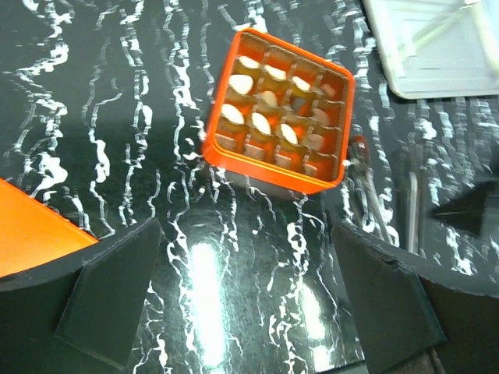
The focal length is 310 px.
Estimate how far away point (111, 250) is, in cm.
9.8
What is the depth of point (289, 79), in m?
0.427
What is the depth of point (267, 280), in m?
0.405
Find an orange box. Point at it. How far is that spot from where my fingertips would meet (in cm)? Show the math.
Where the fingertips would meet: pixel (246, 229), depth ~ 14.9 cm
Orange box: pixel (291, 91), depth ~ 43.9 cm
Ahead = object depth - fingertip depth = 43.9 - 14.9 = 29.0 cm
Right of the fingertips ~ 6.2 cm
Down from the fingertips ~ -16.2 cm
Straight-line distance = sqrt(ahead**2 + right**2 + down**2) = sqrt(29.0**2 + 6.2**2 + (-16.2)**2) = 33.8 cm
